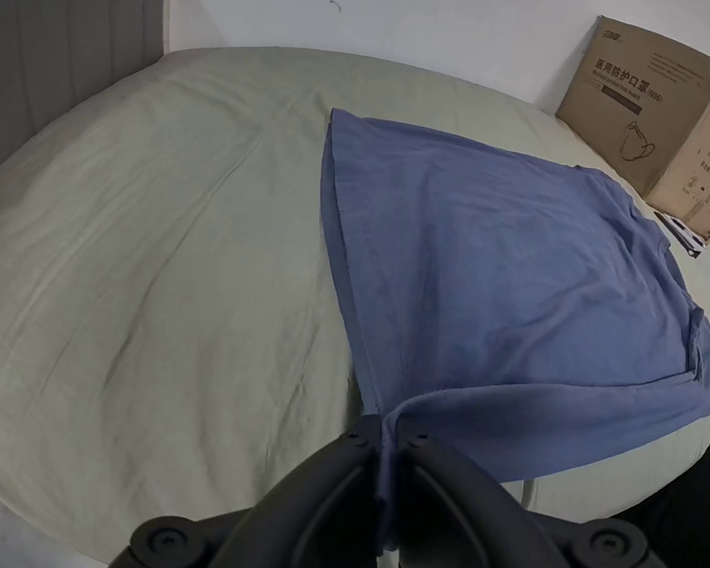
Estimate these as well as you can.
Which is closer to the camera if you compare the spot at pixel (387, 134) and the spot at pixel (445, 77)?
Answer: The spot at pixel (387, 134)
Which is closer to the camera if you compare the spot at pixel (349, 356) and the spot at pixel (548, 168)?
Answer: The spot at pixel (349, 356)
Which is closer to the camera if you compare the spot at pixel (324, 122) and the spot at pixel (350, 374)?
Answer: The spot at pixel (350, 374)
